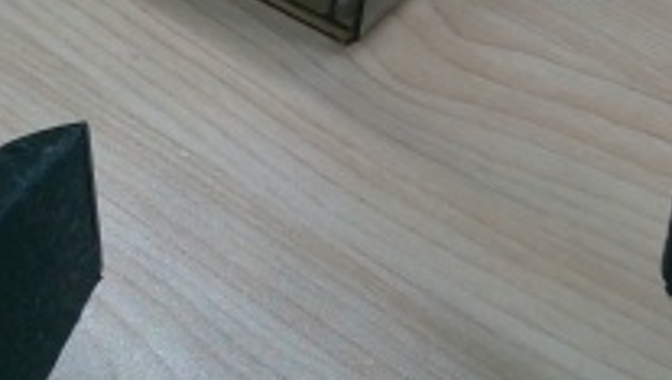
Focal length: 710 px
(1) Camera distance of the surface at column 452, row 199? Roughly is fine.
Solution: 6 in, roughly.
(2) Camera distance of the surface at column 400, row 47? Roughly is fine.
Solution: 7 in, roughly.
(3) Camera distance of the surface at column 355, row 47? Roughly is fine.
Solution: 7 in, roughly.
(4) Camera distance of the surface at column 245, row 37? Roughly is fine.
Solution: 7 in, roughly.
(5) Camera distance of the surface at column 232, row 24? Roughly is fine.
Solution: 7 in, roughly.
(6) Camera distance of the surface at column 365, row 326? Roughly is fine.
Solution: 5 in, roughly.
